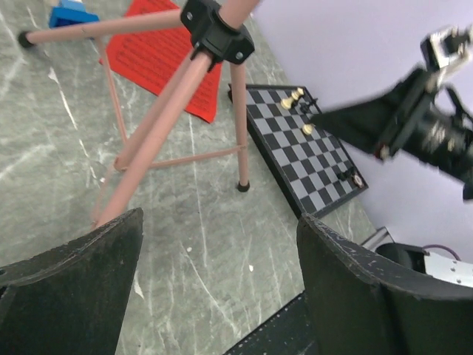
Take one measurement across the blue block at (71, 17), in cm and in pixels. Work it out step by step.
Actual span ≈ 6.5 cm
Opposite edges: (50, 17), (97, 17)
Apparent span = 97 - 50 = 47 px
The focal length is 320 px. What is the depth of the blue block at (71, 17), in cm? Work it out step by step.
Distance = focal length · actual span / apparent span = 320 · 6.5 / 47 = 44.3 cm
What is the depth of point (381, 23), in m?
0.722
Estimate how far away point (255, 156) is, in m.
0.611
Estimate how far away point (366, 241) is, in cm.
72.0
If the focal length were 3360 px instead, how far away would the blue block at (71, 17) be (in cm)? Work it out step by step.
Distance = focal length · actual span / apparent span = 3360 · 6.5 / 47 = 464.7 cm
